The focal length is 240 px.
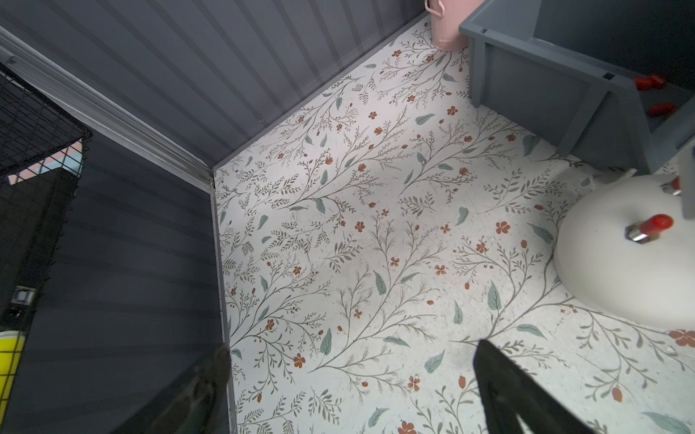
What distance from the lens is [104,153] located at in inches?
17.08

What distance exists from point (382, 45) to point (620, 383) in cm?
61.5

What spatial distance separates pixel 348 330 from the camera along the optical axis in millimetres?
348

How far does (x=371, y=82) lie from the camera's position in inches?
20.05

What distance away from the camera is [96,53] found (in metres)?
0.39

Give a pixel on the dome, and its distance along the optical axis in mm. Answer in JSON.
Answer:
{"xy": [620, 271], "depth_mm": 186}

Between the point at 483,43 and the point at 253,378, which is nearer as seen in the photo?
the point at 483,43

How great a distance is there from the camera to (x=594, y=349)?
9.62 inches

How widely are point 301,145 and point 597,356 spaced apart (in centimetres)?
52.5

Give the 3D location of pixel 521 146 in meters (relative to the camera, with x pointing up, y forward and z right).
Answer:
(0.093, 0.343, 0.244)

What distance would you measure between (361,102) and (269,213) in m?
0.28

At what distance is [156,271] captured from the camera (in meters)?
0.42

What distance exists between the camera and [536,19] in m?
0.37

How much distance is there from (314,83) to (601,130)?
491 mm

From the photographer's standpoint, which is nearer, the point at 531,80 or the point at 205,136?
the point at 531,80

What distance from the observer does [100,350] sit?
1.014ft

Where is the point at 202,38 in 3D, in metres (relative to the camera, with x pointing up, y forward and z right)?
(0.286, 0.418, -0.250)
